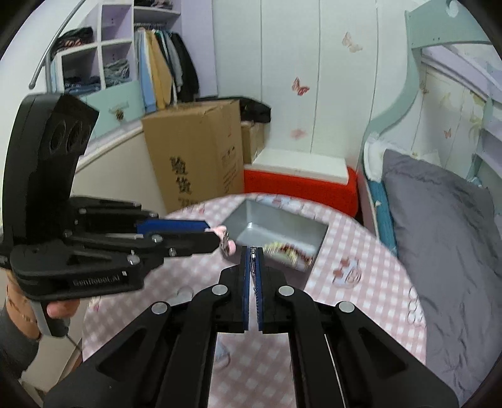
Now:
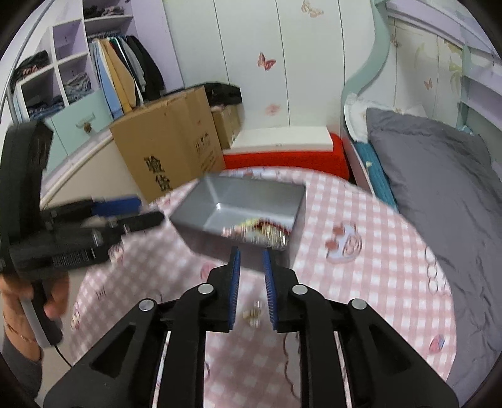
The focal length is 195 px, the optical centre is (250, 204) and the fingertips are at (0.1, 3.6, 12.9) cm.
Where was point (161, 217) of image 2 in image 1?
[216, 240]
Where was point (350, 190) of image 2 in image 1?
[359, 231]
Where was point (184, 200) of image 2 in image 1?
[227, 217]
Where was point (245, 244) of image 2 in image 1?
[269, 260]
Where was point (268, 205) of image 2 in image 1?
[293, 232]
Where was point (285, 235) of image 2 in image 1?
[304, 260]
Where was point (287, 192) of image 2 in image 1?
[312, 226]
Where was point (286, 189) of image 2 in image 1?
[313, 224]
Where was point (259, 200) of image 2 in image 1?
[286, 227]
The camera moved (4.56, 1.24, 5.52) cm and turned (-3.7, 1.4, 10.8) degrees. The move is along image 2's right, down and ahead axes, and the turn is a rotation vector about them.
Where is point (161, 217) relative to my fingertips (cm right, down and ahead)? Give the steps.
In image 1: (216, 240)
Lens distortion: too large to triangulate
Estimated depth ≈ 15.1 cm
Right of the camera ≈ -7.5 cm
Down from the camera ≈ 1.1 cm
From the fingertips = (right, down, depth) - fingertips = (-7.5, 1.1, 15.1) - (0.1, 3.6, 12.9) = (-7.6, -2.5, 2.2) cm
Between the fingers? no
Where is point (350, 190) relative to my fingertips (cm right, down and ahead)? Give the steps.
In image 1: (359, 231)
Lens distortion: too large to triangulate
Estimated depth ≈ 29.1 cm
Right of the camera ≈ 16.6 cm
Down from the camera ≈ -2.4 cm
From the fingertips = (right, down, depth) - fingertips = (16.6, -2.4, 29.1) - (0.1, 3.6, 12.9) = (16.5, -6.0, 16.2) cm
Between the fingers? no
